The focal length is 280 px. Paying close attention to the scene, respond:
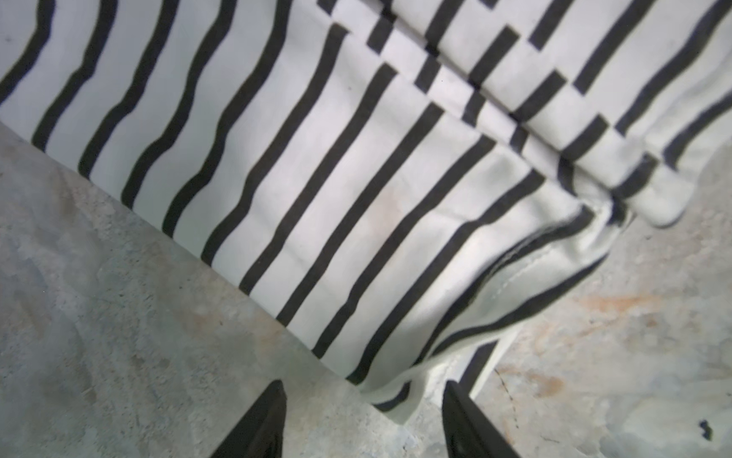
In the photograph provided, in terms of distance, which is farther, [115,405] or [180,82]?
[115,405]

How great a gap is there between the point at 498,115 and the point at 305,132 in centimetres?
7.0

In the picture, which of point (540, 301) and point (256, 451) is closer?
point (256, 451)

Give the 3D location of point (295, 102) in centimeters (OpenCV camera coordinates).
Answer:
(-2.6, -4.4, 10.4)

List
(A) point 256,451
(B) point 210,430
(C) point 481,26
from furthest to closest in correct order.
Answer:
1. (B) point 210,430
2. (C) point 481,26
3. (A) point 256,451

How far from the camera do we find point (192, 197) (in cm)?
11.8

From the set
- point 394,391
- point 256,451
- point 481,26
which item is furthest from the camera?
point 394,391

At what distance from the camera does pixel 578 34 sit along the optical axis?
0.092 m

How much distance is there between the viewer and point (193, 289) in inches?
4.99

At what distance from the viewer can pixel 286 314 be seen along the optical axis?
126mm

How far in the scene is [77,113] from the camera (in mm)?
113

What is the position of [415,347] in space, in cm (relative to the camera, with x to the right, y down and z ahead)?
(2.1, 4.7, 12.1)

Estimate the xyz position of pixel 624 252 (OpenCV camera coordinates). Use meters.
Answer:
(0.100, 0.008, 0.110)

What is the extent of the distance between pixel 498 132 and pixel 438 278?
56 mm

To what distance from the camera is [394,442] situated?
0.446ft

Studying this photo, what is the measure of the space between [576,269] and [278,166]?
0.120 meters

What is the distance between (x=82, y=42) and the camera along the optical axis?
0.350 feet

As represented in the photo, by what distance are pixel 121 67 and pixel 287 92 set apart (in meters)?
0.065

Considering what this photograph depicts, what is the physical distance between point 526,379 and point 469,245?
0.064 meters

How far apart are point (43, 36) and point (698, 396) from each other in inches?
11.67

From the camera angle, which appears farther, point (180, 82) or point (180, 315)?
point (180, 315)

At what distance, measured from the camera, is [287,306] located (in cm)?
12.5

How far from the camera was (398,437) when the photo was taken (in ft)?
0.444
